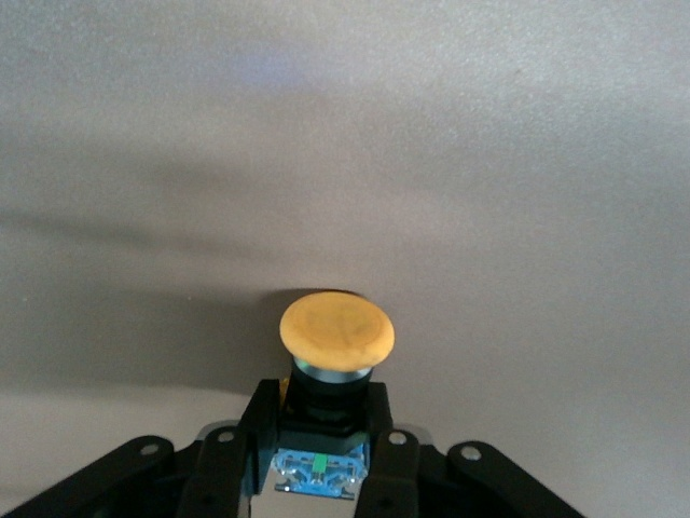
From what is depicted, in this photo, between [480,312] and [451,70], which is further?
[480,312]

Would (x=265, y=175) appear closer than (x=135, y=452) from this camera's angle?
No

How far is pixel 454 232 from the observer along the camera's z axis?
148mm

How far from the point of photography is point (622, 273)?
163mm

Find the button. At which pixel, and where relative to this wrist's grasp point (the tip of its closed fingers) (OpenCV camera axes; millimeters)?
[335,329], offset (6, -40, -24)

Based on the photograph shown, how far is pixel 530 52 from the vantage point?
12.4cm

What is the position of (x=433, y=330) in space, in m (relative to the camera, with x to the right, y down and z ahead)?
(0.034, 0.027, 0.166)

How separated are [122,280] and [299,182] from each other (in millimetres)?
70

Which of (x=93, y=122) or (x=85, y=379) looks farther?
(x=85, y=379)

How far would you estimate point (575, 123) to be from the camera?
0.443ft

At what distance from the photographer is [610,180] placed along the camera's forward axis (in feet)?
0.477

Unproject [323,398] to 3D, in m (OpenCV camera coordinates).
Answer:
(-0.008, 0.046, 0.143)

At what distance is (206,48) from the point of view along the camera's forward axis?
0.375ft

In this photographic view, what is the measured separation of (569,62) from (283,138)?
0.297ft

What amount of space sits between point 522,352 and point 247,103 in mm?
144

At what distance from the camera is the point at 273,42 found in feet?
0.379

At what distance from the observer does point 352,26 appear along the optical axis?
0.380 ft
